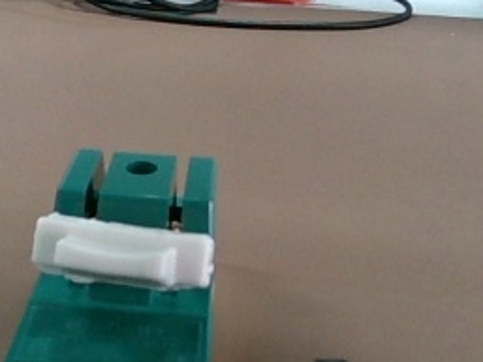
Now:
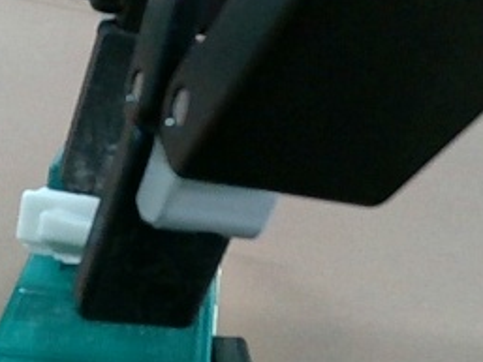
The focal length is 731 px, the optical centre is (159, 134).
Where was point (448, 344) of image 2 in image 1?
[425, 344]
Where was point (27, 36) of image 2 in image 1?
[17, 49]
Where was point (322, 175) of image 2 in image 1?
moved
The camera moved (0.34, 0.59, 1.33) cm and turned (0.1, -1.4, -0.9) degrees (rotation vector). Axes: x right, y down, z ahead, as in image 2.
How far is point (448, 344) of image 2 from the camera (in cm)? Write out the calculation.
Match in image 1: (425, 344)
Lens distortion: small
With the camera's turn undone = (425, 344) rotated by (-0.1, 1.4, 0.9) degrees = (442, 352)
Shift in y = 352 - 344 = 8 px, too small to triangulate
Depth by eye ≈ 19.5 cm
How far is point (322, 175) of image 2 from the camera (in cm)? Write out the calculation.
Match in image 1: it moved, so can't triangulate
Depth by eye ≈ 9.2 cm
